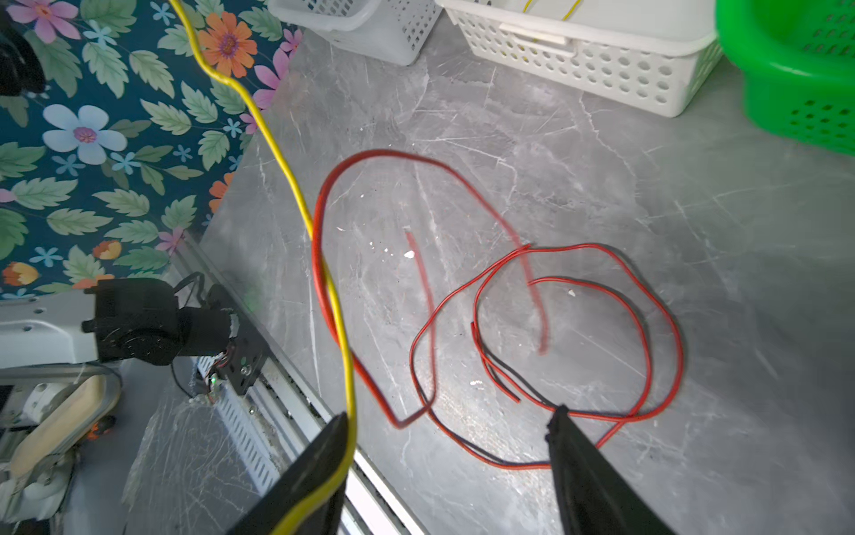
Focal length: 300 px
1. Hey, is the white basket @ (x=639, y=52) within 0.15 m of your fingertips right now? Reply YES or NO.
NO
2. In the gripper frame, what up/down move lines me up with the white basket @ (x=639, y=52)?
0.115 m up
